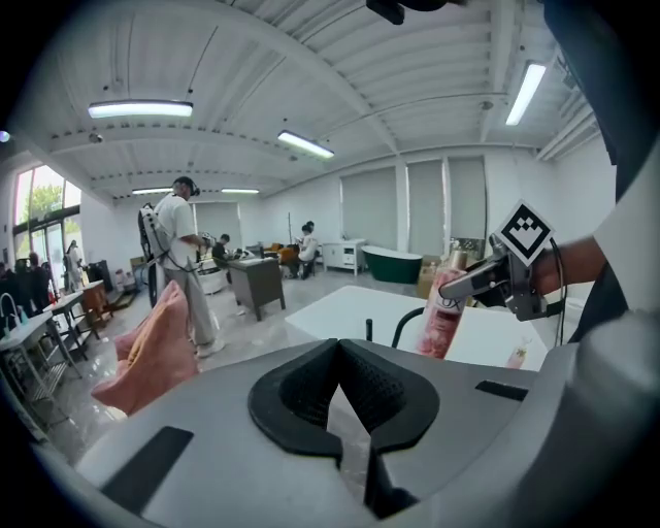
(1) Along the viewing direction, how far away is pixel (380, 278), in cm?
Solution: 335.3 centimetres
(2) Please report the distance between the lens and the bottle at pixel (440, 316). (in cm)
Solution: 23.1 centimetres
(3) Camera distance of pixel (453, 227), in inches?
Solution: 113.3 inches
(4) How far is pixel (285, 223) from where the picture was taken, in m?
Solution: 6.052 metres
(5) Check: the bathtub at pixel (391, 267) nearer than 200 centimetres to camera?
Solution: No
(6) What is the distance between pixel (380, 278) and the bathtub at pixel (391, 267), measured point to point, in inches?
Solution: 16.1 inches
